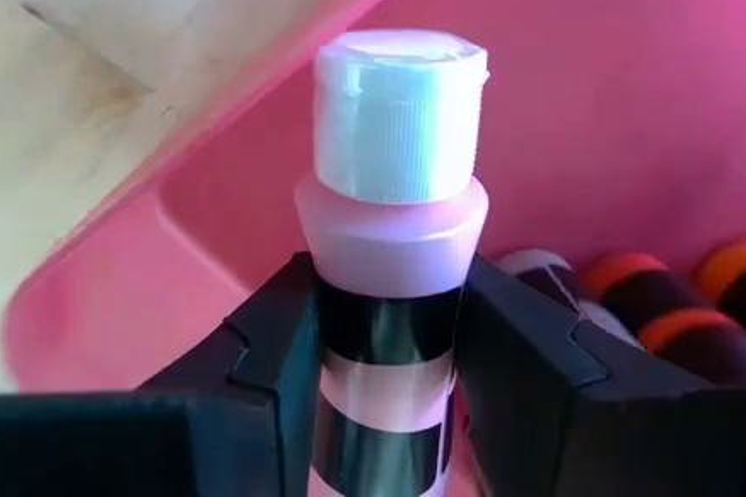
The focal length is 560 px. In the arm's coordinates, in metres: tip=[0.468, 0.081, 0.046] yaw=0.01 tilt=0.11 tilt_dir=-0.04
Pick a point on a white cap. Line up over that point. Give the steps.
White cap: pixel (402, 77)
Going straight down, the gripper lands at: (396, 280)
Gap right in the picture: about -0.004 m
Gap up in the picture: about 0.043 m
Picture right, in the arm's axes = (cos(yaw), sin(yaw)) = (cos(0.01), sin(0.01)) = (1.000, 0.010)
Picture up, in the arm's axes = (-sin(yaw), cos(yaw)) = (-0.010, 1.000)
Move = gap right * picture right + gap up * picture up = -0.004 * (1.000, 0.010) + 0.043 * (-0.010, 1.000) = (-0.004, 0.043) m
New position = tip + move = (0.468, 0.081) + (-0.004, 0.043) = (0.464, 0.124) m
Distance to move = sqrt((-0.004)^2 + 0.043^2) = 0.043 m
Lined up before the move (within 0.02 m)? 0.043 >= 0.02, so no
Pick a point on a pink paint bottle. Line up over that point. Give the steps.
Pink paint bottle: pixel (390, 197)
Going straight down, the gripper lands at: (396, 280)
Gap right in the picture: about -0.005 m
Gap up in the picture: about 0.025 m
Picture right, in the arm's axes = (cos(yaw), sin(yaw)) = (cos(0.01), sin(0.01)) = (1.000, 0.010)
Picture up, in the arm's axes = (-sin(yaw), cos(yaw)) = (-0.010, 1.000)
Move = gap right * picture right + gap up * picture up = -0.005 * (1.000, 0.010) + 0.025 * (-0.010, 1.000) = (-0.005, 0.025) m
New position = tip + move = (0.468, 0.081) + (-0.005, 0.025) = (0.463, 0.106) m
Distance to move = sqrt((-0.005)^2 + 0.025^2) = 0.025 m
Lined up before the move (within 0.02 m)? 0.025 >= 0.02, so no
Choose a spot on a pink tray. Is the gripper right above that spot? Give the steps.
Pink tray: pixel (651, 144)
Going straight down, the gripper lands at: (396, 280)
Gap right in the picture: about 0.087 m
Gap up in the picture: about 0.010 m
Picture right, in the arm's axes = (cos(yaw), sin(yaw)) = (cos(0.01), sin(0.01)) = (1.000, 0.010)
Picture up, in the arm's axes = (-sin(yaw), cos(yaw)) = (-0.010, 1.000)
Move = gap right * picture right + gap up * picture up = 0.087 * (1.000, 0.010) + 0.010 * (-0.010, 1.000) = (0.087, 0.011) m
New position = tip + move = (0.468, 0.081) + (0.087, 0.011) = (0.555, 0.092) m
Distance to move = sqrt(0.087^2 + 0.011^2) = 0.088 m
Lined up (within 0.02 m)? 0.088 >= 0.02, so no
